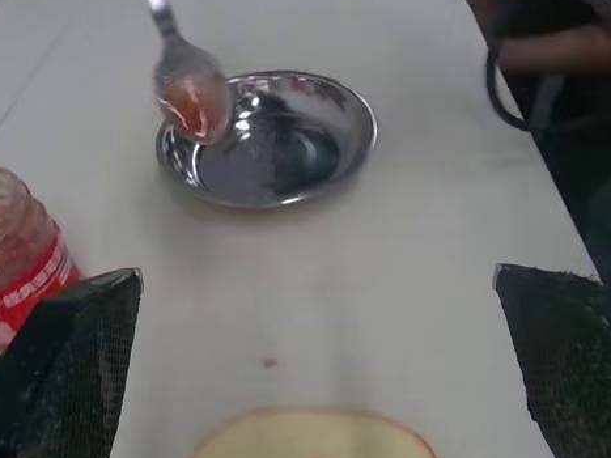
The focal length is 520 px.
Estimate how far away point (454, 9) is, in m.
0.475
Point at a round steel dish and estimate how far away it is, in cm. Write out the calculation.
Position in the image: (301, 132)
Opposite edges: (160, 163), (373, 115)
Apparent size = √((373 − 160)² + (163 − 115)²) = 218 px
Physical size ≈ 13.4 cm
Distance from the camera = focal length × physical size ÷ apparent size = 520 × 13.4 ÷ 218 = 32.0 cm
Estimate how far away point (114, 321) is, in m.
0.084
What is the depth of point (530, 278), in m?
0.091
